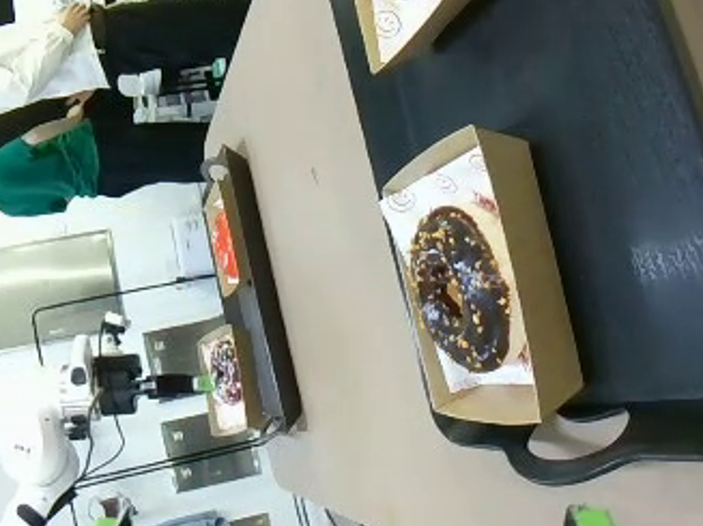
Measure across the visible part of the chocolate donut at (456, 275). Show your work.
Physical span ≈ 9.2 cm
Edge pixels: (432, 211), (490, 370)
Span in pixels = √((490 − 432)² + (370 − 211)²) = 169 px
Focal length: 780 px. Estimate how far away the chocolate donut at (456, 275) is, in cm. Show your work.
Depth = focal length × physical span / span in pixels = 780 × 9.2 / 169 = 42.5 cm
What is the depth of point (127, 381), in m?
1.089
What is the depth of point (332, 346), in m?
0.794
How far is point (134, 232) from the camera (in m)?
4.414
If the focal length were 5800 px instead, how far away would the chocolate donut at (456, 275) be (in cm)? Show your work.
Depth = focal length × physical span / span in pixels = 5800 × 9.2 / 169 = 315.7 cm
